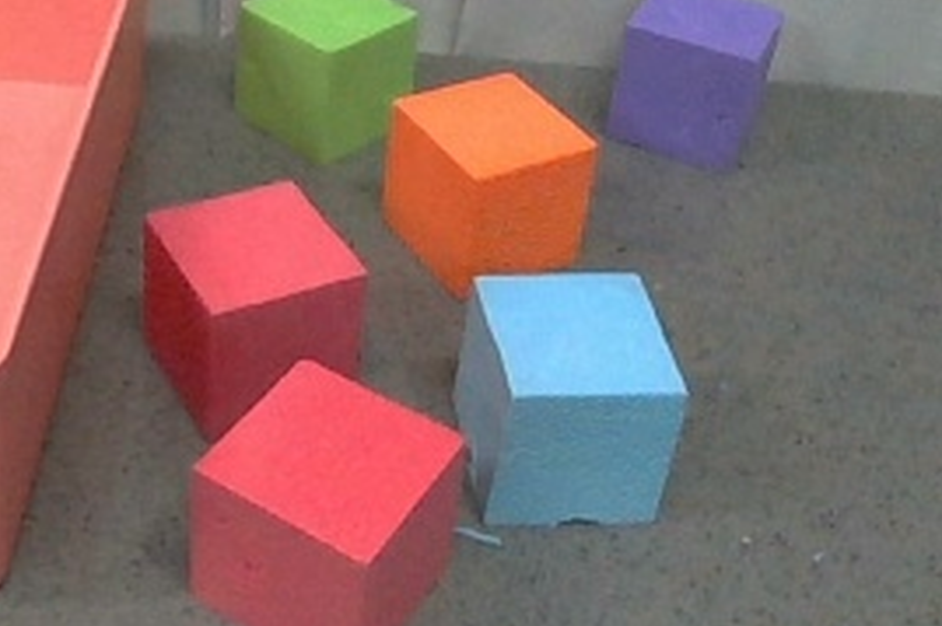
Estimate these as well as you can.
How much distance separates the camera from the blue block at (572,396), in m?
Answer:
0.432 m
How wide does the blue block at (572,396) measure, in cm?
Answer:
7.9 cm
